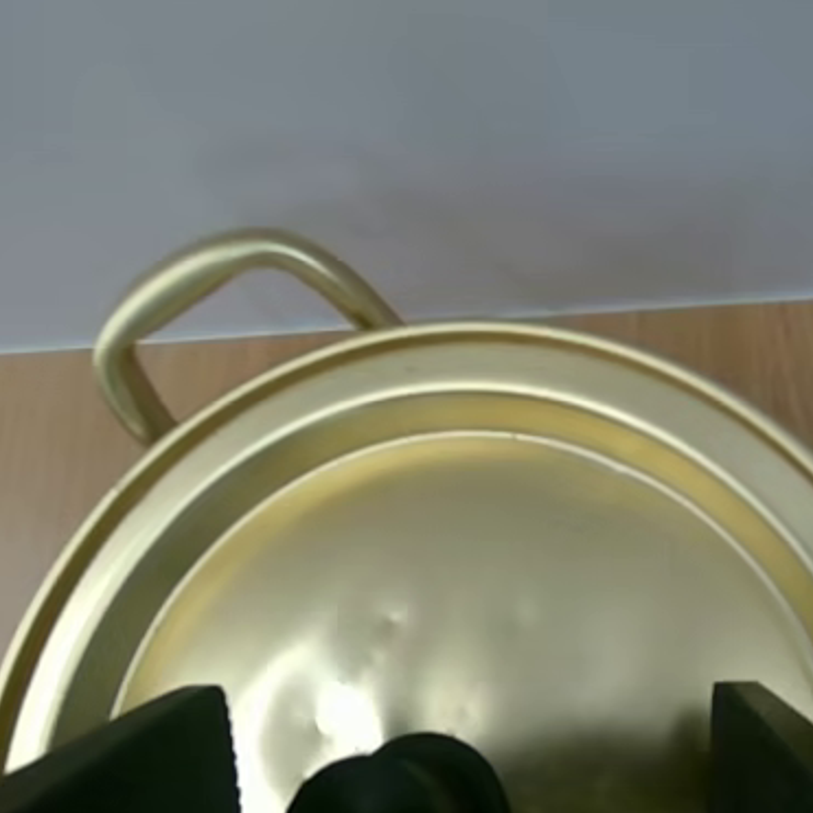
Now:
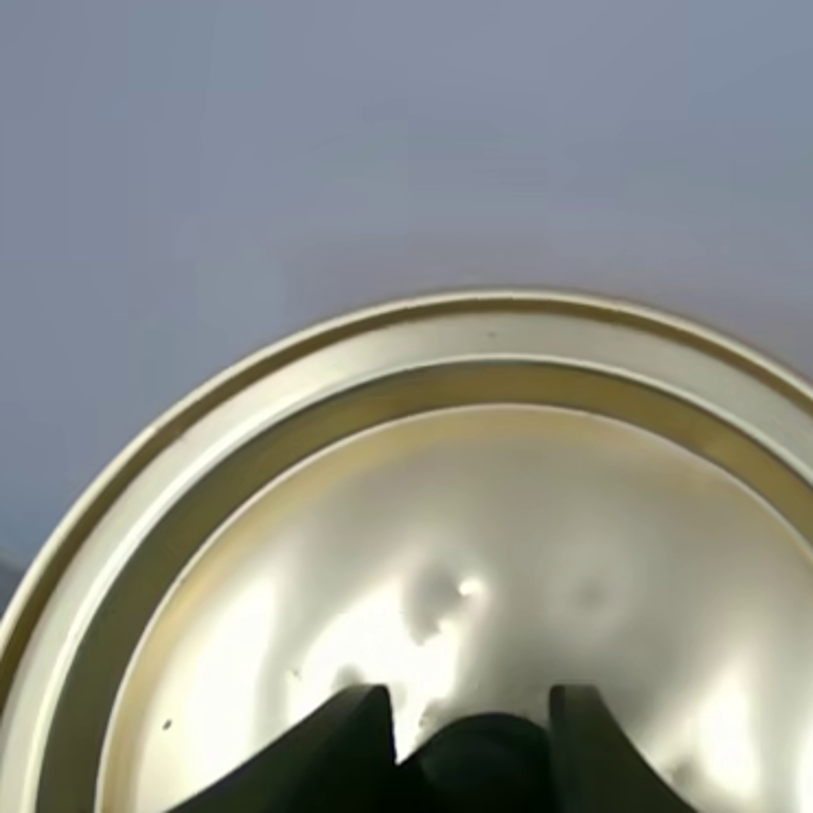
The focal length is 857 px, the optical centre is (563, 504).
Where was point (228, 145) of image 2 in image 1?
out of view
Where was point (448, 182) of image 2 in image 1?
out of view
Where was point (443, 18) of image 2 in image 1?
out of view
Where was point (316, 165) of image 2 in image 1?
out of view
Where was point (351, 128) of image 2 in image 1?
out of view
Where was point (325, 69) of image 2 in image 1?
out of view
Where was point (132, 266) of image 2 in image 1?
out of view
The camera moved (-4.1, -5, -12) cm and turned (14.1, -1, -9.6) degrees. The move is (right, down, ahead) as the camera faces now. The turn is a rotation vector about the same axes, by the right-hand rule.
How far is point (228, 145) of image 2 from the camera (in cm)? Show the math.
Same point in image 1: out of view, so can't triangulate
Estimated depth ≈ 24.2 cm
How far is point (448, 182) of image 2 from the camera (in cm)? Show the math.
Same point in image 1: out of view, so can't triangulate
Estimated depth ≈ 24.2 cm
